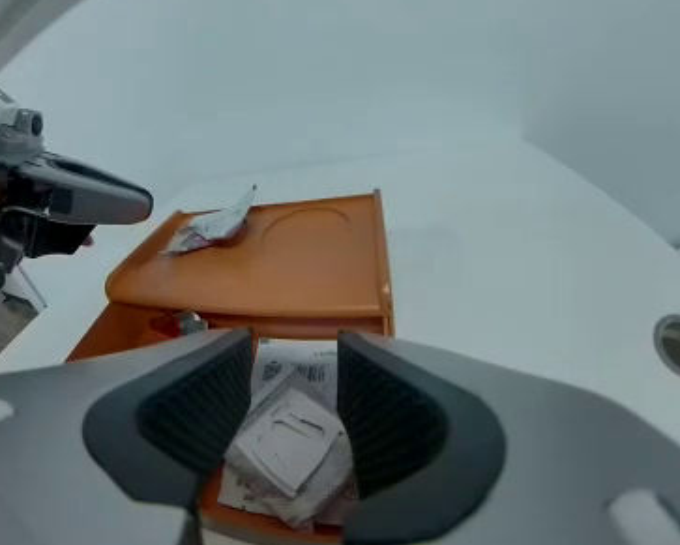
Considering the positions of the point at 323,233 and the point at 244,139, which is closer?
the point at 323,233

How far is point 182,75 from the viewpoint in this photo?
18.42 inches

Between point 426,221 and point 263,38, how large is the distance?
0.477 meters

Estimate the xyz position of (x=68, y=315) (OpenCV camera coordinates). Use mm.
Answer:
(-359, 84, 293)

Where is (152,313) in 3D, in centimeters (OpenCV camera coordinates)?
(-16.1, 4.4, 22.3)

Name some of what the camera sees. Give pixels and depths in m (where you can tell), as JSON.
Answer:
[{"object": "crumpled grey-white packet", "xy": [289, 441], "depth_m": 0.171}, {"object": "white packet", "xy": [199, 221]}]

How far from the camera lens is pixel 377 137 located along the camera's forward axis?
54.8cm

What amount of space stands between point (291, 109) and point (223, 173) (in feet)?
0.790

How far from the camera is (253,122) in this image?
0.539 meters

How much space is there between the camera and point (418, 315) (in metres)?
0.258

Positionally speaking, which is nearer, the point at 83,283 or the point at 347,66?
the point at 83,283

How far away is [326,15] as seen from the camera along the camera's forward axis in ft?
1.279

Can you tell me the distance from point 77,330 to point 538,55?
898 mm

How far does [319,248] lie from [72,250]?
0.212 metres

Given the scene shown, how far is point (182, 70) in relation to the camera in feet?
1.508

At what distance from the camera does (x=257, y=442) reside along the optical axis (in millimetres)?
173

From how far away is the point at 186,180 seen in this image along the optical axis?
648 millimetres
